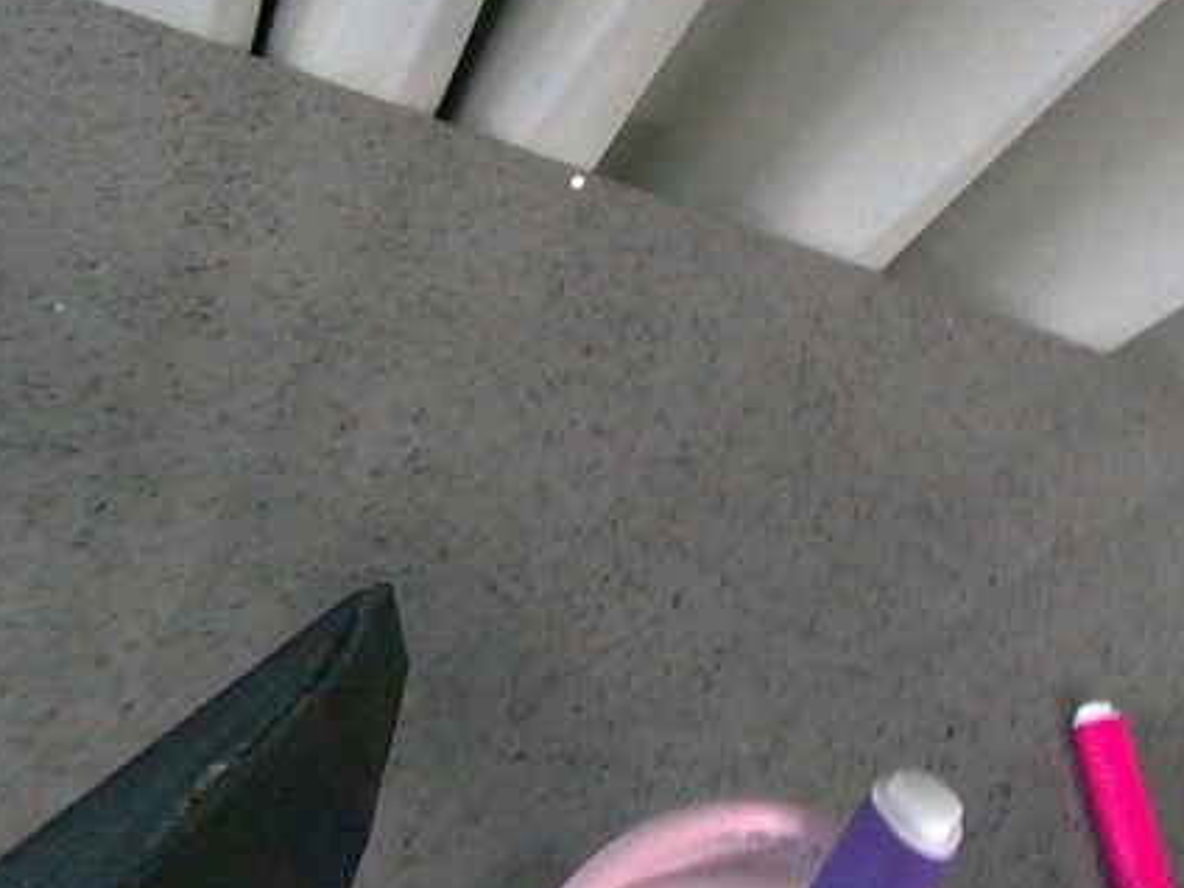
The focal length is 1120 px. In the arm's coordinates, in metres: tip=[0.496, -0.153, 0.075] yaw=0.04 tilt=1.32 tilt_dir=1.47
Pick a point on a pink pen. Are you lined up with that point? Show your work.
Pink pen: pixel (1098, 733)
Where the gripper would land if lowered straight down: (528, 886)
Error right in the image ≈ 0.215 m
Error up in the image ≈ 0.115 m
Image right, in the arm's axes = (cos(yaw), sin(yaw)) = (cos(0.04), sin(0.04)) = (0.999, 0.040)
Image up, in the arm's axes = (-sin(yaw), cos(yaw)) = (-0.040, 0.999)
Move = error right × image right + error up × image up = 0.215 × (0.999, 0.040) + 0.115 × (-0.040, 0.999) = (0.210, 0.123) m
Target = tip + move = (0.496, -0.153) + (0.210, 0.123) = (0.706, -0.030) m
Length of the move = √(0.210² + 0.123²) = 0.243 m
Lined up (within 0.02 m)? 0.243 ≥ 0.02, so no
